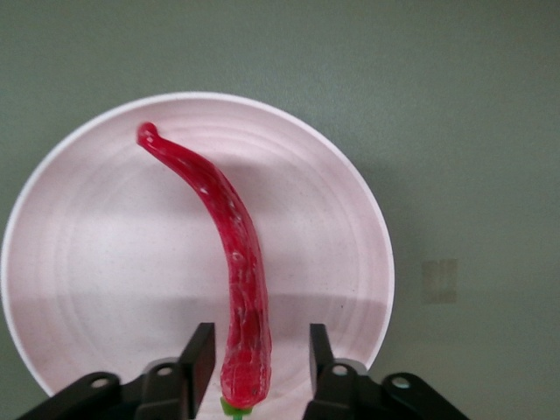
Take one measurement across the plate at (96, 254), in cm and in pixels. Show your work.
Actual size ≈ 19.4 cm
Opposite edges: (7, 223), (393, 286)
Size in the image = √((393 − 7)² + (286 − 223)²) = 391 px
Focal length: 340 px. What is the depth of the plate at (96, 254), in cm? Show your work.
Depth = focal length × actual size / size in the image = 340 × 19.4 / 391 = 16.9 cm
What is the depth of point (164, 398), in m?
0.10
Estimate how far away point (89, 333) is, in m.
0.19
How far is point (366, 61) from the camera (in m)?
0.18
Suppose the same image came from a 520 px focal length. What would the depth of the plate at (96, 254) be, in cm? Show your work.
Depth = focal length × actual size / size in the image = 520 × 19.4 / 391 = 25.8 cm
